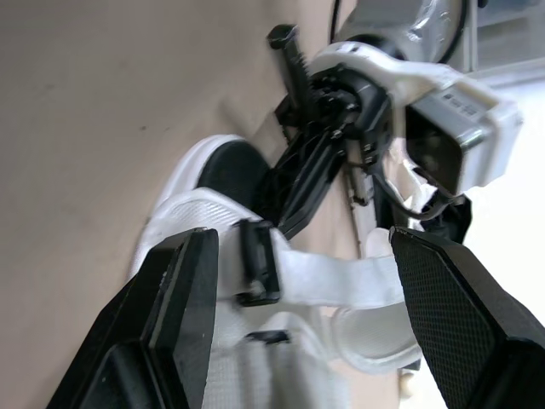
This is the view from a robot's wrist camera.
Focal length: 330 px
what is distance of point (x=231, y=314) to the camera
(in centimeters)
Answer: 11.6 cm
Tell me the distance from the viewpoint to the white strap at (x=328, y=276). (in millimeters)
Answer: 131 mm
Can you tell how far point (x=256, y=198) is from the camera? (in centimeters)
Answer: 16.6 cm
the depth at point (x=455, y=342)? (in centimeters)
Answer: 7.0 cm
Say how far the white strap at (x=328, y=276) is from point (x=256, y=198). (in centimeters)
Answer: 5.6 cm
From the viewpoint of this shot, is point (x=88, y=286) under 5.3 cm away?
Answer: no
